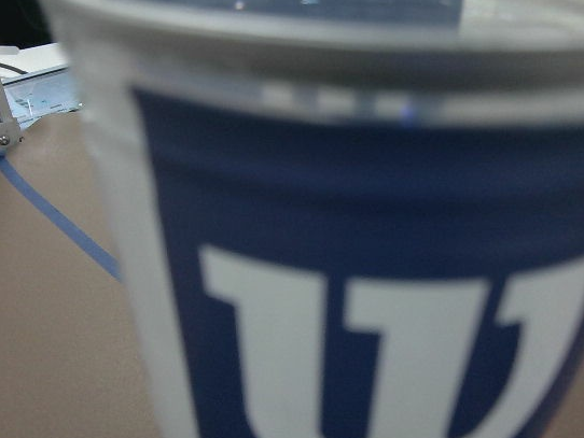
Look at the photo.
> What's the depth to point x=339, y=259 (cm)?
15.1 cm
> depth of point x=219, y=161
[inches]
6.4 in
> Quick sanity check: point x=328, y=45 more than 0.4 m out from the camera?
no
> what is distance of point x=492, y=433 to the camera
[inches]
6.6 in
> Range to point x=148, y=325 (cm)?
28.9 cm
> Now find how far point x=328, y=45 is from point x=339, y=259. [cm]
8.1 cm
